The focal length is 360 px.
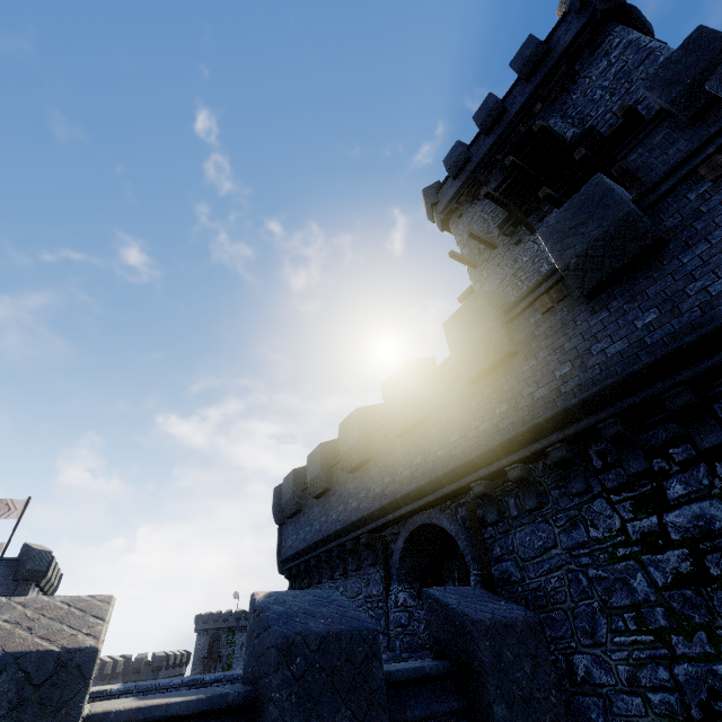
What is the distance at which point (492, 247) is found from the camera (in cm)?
1645

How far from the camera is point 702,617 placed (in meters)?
4.60

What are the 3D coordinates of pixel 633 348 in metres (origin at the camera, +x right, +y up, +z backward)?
(4.27, 0.20, -5.66)

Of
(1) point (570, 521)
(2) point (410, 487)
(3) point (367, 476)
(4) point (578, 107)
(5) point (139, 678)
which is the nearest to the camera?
(1) point (570, 521)

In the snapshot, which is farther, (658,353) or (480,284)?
(480,284)

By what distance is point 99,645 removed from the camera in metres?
3.32

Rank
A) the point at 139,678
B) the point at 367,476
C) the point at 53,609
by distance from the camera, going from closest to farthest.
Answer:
the point at 53,609
the point at 367,476
the point at 139,678

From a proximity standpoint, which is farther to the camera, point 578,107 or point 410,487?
point 578,107

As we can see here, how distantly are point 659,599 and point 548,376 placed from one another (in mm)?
3578

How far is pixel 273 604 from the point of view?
477cm

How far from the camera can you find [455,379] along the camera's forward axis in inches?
356

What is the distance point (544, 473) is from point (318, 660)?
5086mm

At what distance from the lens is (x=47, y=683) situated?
302 centimetres

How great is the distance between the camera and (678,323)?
5.21m

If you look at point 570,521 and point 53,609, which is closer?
point 53,609

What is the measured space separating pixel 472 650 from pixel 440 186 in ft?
71.5

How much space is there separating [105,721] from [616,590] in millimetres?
6604

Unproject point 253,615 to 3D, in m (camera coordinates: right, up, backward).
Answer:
(-1.42, -3.36, -4.76)

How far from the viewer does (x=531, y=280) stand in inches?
561

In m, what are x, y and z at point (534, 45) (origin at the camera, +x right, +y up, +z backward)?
(7.76, 14.14, -16.19)

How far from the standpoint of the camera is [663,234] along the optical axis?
18.6 feet

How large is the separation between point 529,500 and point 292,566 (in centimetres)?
1209

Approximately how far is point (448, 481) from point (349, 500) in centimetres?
489
